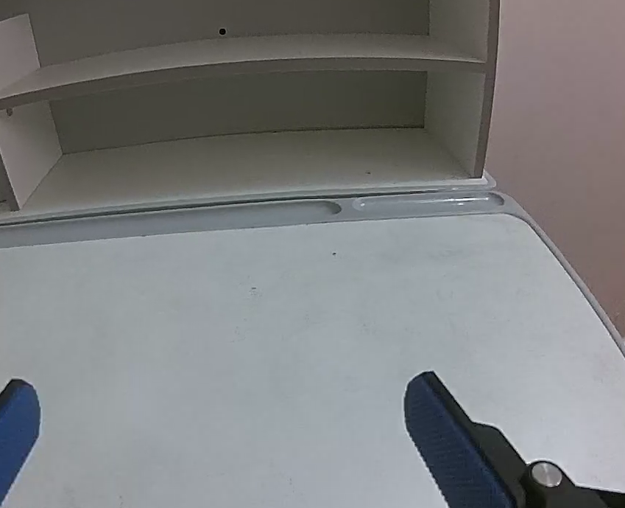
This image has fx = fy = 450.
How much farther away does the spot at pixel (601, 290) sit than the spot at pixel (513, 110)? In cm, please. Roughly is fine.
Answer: Around 26 cm.
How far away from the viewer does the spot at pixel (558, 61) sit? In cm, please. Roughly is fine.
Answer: Around 56 cm.
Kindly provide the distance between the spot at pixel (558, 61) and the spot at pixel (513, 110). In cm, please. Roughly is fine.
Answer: Around 11 cm.
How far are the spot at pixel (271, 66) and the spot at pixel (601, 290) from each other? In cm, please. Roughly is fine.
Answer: Around 87 cm.
